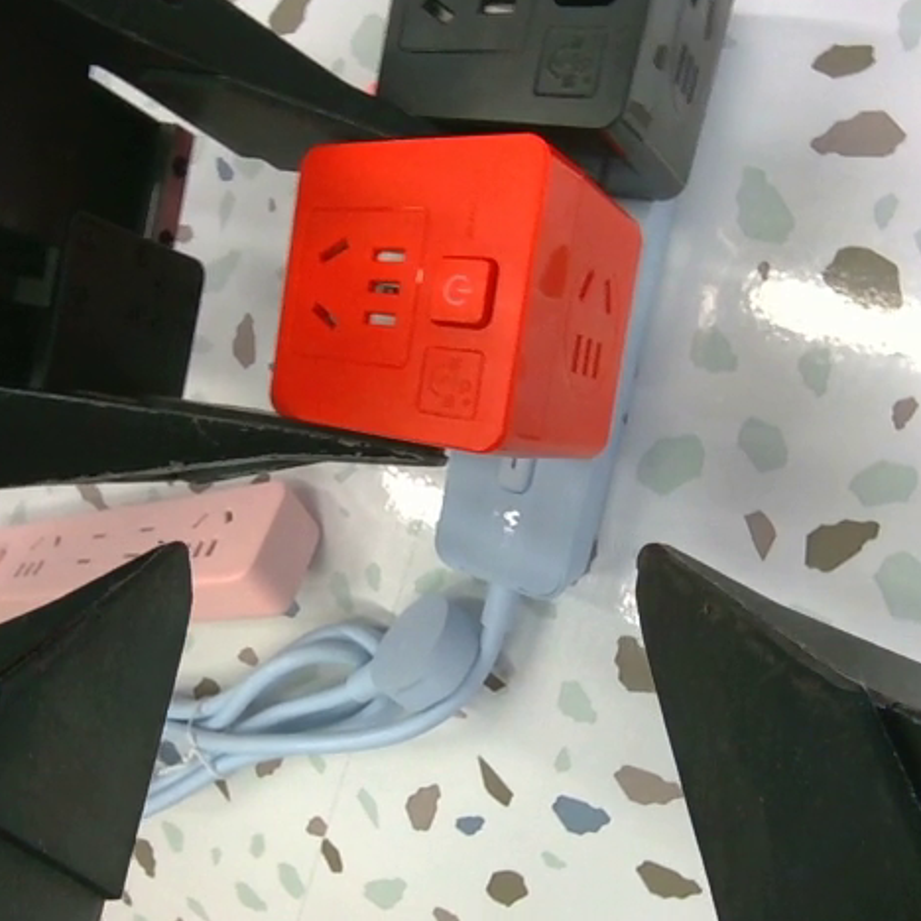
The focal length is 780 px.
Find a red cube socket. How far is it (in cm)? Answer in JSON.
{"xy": [463, 276], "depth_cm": 14.4}
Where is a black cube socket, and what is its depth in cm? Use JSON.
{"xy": [603, 69], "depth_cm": 14.8}
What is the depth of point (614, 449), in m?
0.234
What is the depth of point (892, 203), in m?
0.200
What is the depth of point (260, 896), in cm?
32.8
